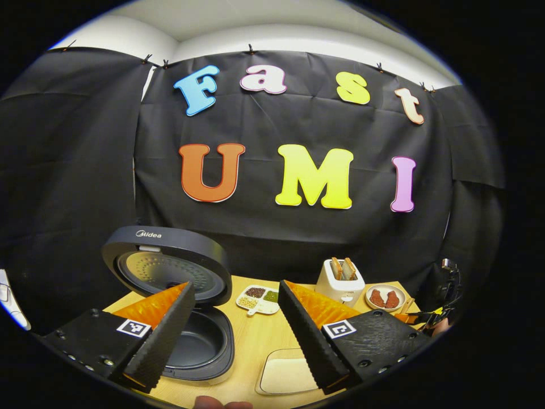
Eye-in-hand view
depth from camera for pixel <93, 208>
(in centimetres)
Somewhere near 50.4 cm.
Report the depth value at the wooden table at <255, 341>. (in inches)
The camera is 13.6 in from the wooden table at <255, 341>.
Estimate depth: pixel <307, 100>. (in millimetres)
About 710 mm.
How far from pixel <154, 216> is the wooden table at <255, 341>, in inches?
Estimated: 31.8 in.
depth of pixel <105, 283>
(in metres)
It's roughly 0.532 m from the lens.
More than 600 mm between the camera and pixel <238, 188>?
Yes.
